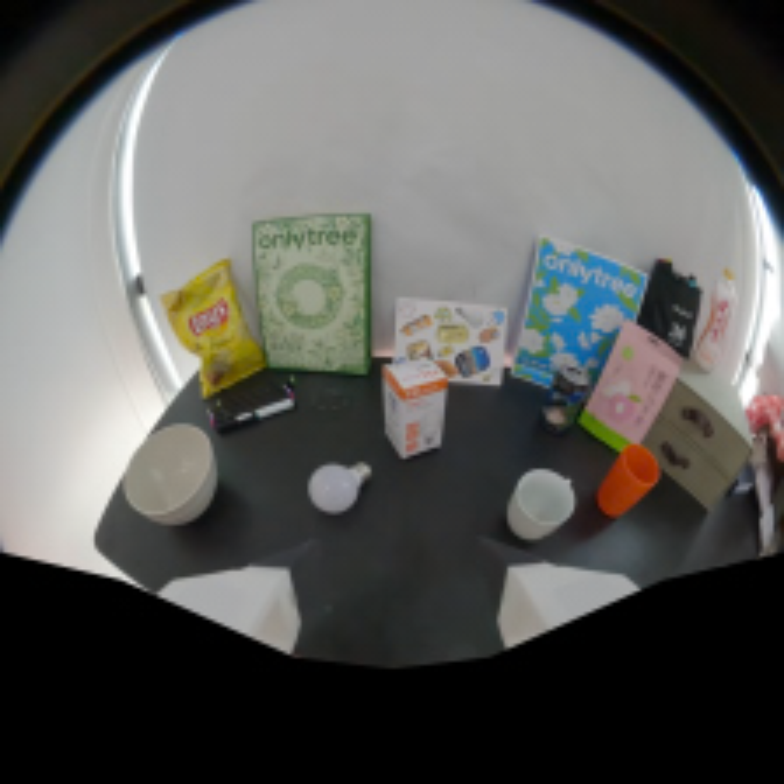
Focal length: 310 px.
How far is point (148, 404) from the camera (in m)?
0.628
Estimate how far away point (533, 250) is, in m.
0.448
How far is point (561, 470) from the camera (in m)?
0.401
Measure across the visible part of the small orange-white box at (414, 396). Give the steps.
Actual size ≈ 12.4 cm
Edge pixels: (414, 362), (414, 453)
Size in pixels = 453 - 362 = 91 px
